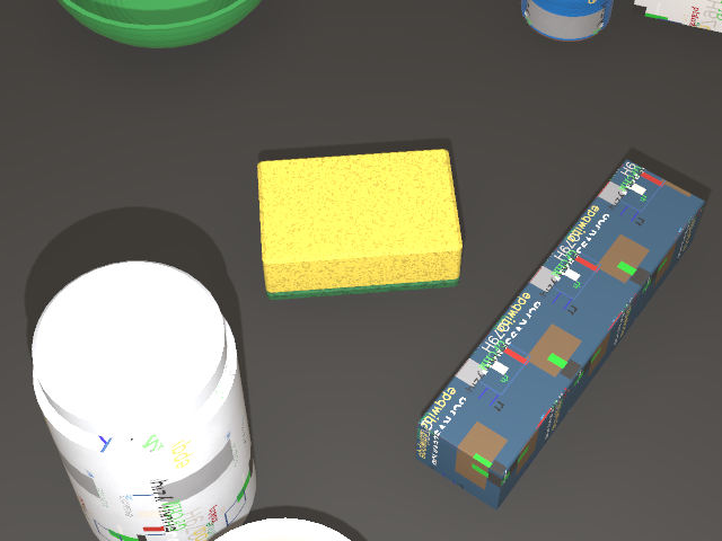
[request] Would the jar located at (146,404) be more than 0.87 m from the camera in this shot? Format: JSON
[reply] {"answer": false}
[request] Would the sponge located at (359,224) be more than 0.4 m from the camera in this shot? Format: JSON
[reply] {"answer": true}
[request] Would the box located at (557,334) be more than 1 m from the camera in this shot? Format: JSON
[reply] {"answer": false}
[request] Would pixel (248,373) be more than 1 m from the camera in this shot? Format: JSON
[reply] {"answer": false}
[request] Would pixel (710,19) be more than 2 m from the camera in this shot? Format: JSON
[reply] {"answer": false}
